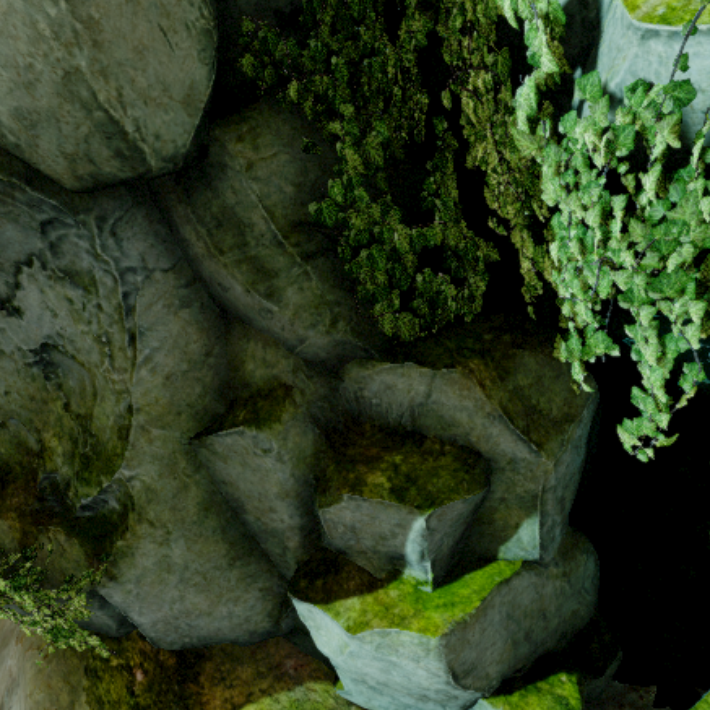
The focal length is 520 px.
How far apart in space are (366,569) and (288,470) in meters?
1.38

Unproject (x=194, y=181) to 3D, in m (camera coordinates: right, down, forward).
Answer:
(-1.52, -1.62, 5.13)

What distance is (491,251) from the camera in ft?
19.1

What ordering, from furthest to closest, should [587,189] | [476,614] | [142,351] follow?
[142,351]
[476,614]
[587,189]

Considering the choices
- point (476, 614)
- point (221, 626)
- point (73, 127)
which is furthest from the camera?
point (221, 626)

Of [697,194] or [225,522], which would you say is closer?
[697,194]

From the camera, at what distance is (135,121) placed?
434cm

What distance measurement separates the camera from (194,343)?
5779 millimetres

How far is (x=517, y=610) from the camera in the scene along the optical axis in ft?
18.0

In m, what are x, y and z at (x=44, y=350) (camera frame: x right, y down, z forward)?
(-3.54, -0.03, 6.02)

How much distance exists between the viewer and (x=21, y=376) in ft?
20.3

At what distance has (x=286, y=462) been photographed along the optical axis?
5.38m

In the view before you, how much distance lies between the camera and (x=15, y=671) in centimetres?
789

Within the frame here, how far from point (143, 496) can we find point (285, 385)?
6.96 ft

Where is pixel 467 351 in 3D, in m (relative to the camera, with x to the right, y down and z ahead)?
(1.12, -0.01, 5.18)

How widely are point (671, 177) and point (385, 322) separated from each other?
2725 millimetres

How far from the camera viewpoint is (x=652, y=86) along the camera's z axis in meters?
2.99

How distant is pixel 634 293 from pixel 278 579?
16.3ft

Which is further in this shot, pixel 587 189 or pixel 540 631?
pixel 540 631

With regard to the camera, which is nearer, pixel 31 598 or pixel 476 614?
pixel 476 614

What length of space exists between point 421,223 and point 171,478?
4.03 metres

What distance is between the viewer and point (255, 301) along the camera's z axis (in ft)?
17.3

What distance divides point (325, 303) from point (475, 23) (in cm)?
259
